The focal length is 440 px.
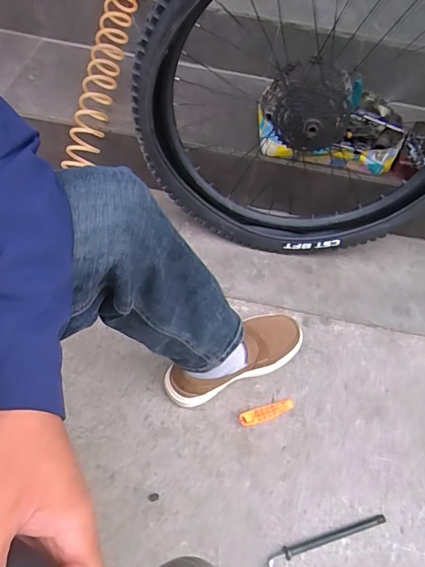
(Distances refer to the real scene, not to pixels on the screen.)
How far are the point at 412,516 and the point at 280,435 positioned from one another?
234 mm

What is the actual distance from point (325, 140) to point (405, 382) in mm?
471

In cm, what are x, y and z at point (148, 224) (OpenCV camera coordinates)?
(-6.1, -5.6, 40.1)

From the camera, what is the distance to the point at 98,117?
0.918 metres

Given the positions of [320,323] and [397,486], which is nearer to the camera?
[397,486]

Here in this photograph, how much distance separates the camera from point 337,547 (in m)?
0.713

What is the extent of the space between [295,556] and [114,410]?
0.362m

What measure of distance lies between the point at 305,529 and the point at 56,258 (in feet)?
2.057

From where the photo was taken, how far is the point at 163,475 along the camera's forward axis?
732mm

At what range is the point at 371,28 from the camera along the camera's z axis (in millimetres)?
914

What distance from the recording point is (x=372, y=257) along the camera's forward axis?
3.313 ft

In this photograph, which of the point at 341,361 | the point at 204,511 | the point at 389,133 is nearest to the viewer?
the point at 204,511

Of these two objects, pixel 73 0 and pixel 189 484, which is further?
pixel 73 0

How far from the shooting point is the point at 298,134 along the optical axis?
0.775m

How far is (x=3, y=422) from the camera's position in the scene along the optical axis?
0.772 ft

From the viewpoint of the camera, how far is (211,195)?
0.957 m

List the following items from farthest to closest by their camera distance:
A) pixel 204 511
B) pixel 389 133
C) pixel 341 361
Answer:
pixel 389 133 > pixel 341 361 > pixel 204 511

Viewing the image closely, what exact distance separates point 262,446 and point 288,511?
10.2 cm

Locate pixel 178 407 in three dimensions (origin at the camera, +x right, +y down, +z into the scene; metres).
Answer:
(-0.063, 0.218, 0.788)

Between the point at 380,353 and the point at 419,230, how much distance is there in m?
0.335

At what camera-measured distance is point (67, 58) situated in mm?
1036

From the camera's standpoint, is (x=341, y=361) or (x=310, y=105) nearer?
(x=310, y=105)

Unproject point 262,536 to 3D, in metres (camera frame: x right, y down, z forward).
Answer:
(0.074, 0.387, 0.700)
